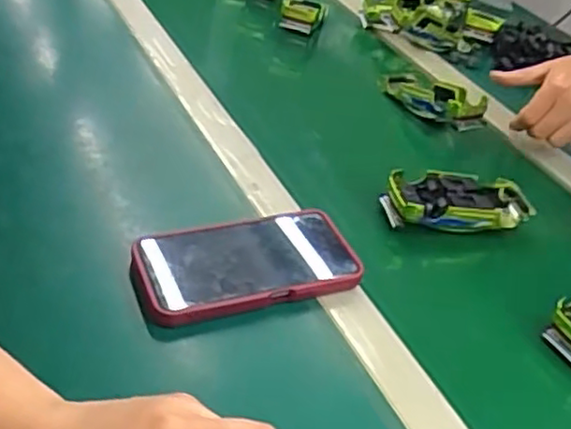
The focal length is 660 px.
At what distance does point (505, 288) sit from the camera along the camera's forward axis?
35.14 inches

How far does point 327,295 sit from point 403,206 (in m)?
0.121

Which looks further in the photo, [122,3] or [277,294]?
[122,3]

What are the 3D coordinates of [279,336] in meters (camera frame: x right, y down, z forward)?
(-0.005, 0.088, 0.483)

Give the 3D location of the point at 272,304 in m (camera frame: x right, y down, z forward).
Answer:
(-0.009, 0.065, 0.485)

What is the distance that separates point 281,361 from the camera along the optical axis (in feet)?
1.555

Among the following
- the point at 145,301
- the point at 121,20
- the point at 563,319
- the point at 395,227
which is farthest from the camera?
the point at 121,20

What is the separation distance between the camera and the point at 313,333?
49.0cm

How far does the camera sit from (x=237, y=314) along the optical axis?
47.6 centimetres

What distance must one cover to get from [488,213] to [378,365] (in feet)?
0.645

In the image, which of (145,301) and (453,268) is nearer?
(145,301)

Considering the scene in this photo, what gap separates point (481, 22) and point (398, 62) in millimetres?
120

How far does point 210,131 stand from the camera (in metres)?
0.647

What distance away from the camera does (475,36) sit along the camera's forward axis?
0.904 metres

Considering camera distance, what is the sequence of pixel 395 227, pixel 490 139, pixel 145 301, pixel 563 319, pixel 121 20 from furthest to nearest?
pixel 121 20 → pixel 490 139 → pixel 395 227 → pixel 563 319 → pixel 145 301

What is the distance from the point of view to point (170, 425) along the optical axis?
0.893 feet

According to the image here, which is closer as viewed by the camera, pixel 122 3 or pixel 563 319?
pixel 563 319

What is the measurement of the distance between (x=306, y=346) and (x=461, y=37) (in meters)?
0.576

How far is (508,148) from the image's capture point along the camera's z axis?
0.727m

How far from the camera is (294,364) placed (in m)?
0.473

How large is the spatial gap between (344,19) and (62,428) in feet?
3.366

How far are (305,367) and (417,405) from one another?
0.078 metres

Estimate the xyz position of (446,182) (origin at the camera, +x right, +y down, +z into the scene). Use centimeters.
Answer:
(14.5, -2.9, 60.6)
